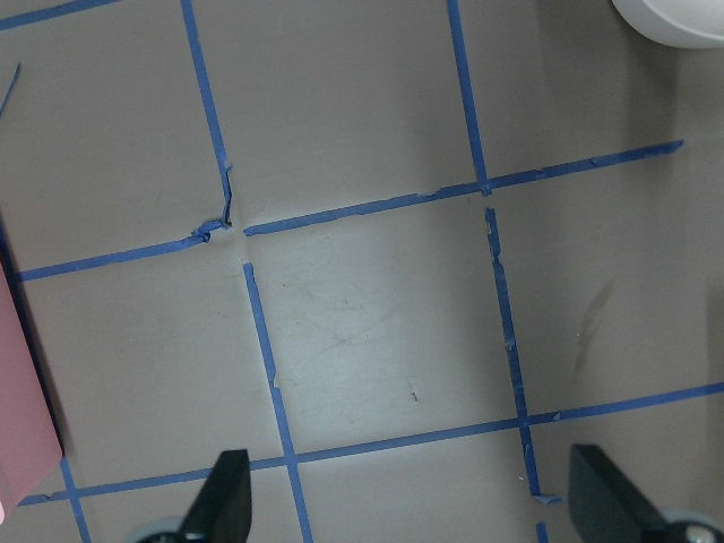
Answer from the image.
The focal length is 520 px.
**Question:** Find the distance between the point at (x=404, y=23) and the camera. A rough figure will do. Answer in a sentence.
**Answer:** The point at (x=404, y=23) is at a depth of 48 centimeters.

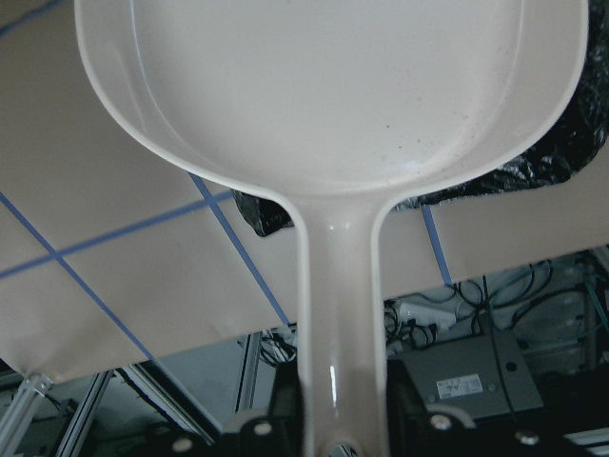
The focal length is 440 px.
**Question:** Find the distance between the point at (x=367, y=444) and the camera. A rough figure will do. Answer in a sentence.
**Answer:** The point at (x=367, y=444) is at a depth of 13 centimeters.

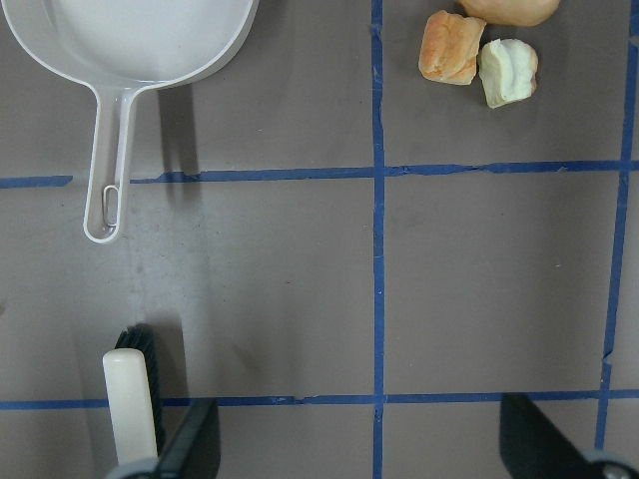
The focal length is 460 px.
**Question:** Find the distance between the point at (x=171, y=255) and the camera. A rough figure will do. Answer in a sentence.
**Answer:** The point at (x=171, y=255) is at a depth of 47 centimeters.

